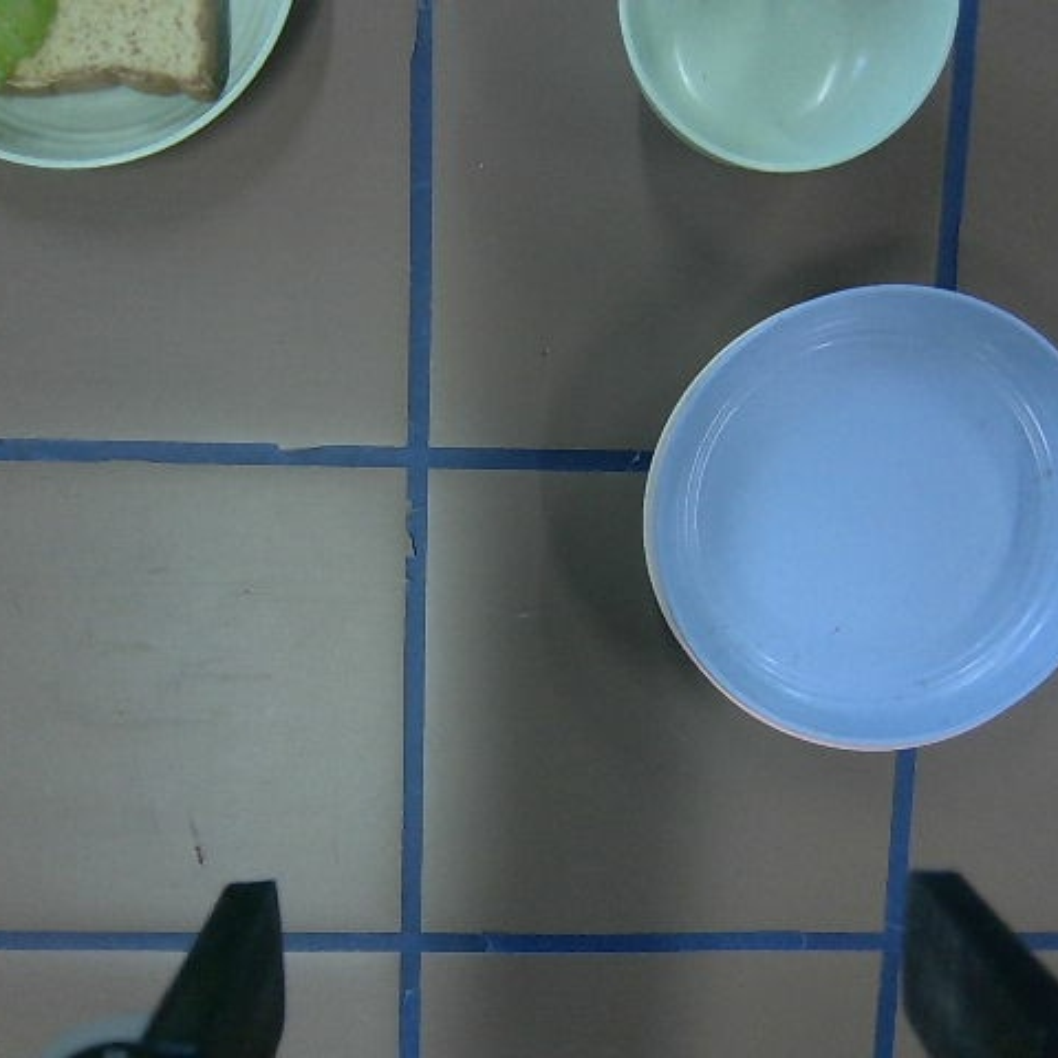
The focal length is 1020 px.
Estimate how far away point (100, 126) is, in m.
0.44
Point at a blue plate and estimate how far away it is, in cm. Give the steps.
Position in the image: (880, 523)
Endpoints: (881, 287), (881, 748)
Apparent size = 748 − 287 = 461 px
Real size ≈ 20.5 cm
Distance = focal length × real size / apparent size = 1020 × 20.5 / 461 = 45.4 cm
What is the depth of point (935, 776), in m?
0.50
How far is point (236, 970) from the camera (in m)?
0.12
